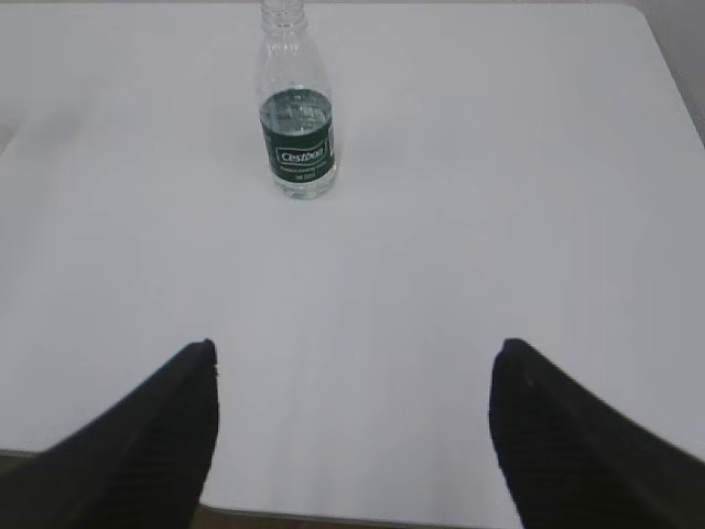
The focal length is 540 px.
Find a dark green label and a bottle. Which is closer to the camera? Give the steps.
Dark green label: at (300, 159), depth ~ 44.4 cm
Bottle: at (292, 79), depth ~ 39.7 cm
Depths: 39.7 < 44.4
Closer to the camera: bottle
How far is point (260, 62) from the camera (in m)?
0.400
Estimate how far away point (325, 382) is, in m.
0.384
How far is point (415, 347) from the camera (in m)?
0.399
